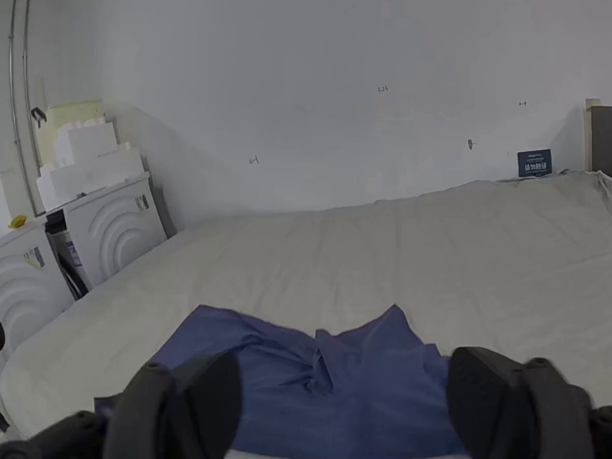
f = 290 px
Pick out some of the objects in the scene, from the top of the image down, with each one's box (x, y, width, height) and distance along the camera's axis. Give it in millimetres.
- dark blue sign: [517, 149, 35, 28], 1155 mm
- white wavy cabinet: [63, 174, 103, 115], 1028 mm

